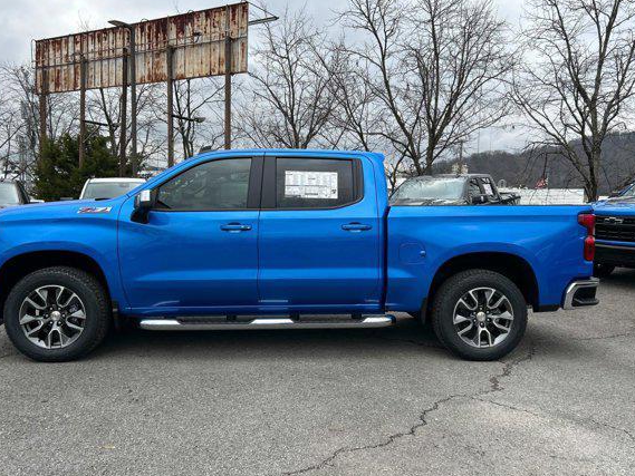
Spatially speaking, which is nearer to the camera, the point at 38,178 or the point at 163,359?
the point at 163,359

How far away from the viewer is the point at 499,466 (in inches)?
116

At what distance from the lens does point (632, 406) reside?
3.85 metres

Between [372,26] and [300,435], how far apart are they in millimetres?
17051

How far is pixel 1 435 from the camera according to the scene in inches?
128

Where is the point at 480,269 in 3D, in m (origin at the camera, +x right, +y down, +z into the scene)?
(1.48, 0.28, 4.98)

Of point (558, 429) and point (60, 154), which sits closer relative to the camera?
point (558, 429)

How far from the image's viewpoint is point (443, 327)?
4.81 m

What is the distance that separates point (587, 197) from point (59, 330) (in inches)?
632

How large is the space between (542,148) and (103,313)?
14.9 meters

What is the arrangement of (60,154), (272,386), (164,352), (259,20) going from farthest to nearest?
(60,154) > (259,20) > (164,352) > (272,386)

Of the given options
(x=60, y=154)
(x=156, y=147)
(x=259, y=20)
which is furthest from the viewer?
(x=156, y=147)

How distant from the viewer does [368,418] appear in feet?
11.7

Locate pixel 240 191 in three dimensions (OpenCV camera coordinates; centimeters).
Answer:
(-68, -41, 481)

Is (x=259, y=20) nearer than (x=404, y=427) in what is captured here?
No

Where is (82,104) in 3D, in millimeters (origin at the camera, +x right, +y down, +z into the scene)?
(-12394, -7047, 28562)

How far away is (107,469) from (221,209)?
241cm

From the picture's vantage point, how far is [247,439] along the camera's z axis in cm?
324

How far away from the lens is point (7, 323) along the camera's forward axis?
180 inches

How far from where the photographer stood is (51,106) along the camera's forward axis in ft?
141

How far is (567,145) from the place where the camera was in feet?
51.7

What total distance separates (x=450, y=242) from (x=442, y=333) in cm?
81

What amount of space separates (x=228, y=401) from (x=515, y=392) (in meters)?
2.13
